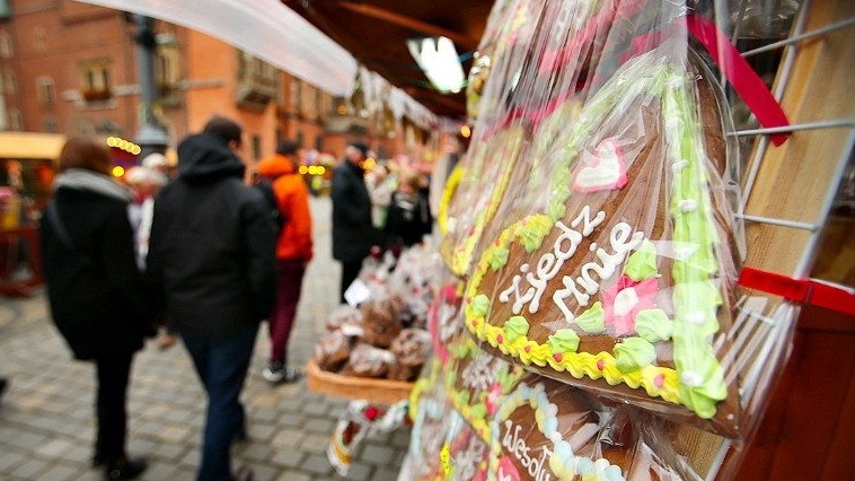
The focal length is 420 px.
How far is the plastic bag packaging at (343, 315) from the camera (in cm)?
234.6
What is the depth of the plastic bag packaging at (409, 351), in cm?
201.4
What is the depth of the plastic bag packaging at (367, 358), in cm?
196.4
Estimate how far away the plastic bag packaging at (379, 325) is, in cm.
225.0
